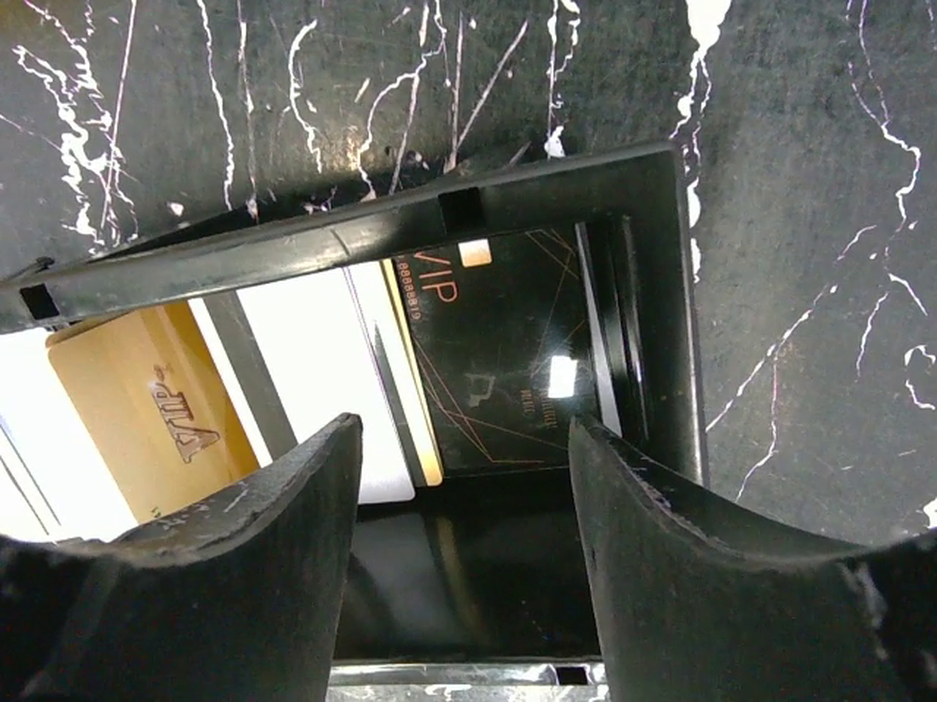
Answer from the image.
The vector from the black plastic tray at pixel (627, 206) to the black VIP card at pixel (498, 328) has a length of 0.093 m.
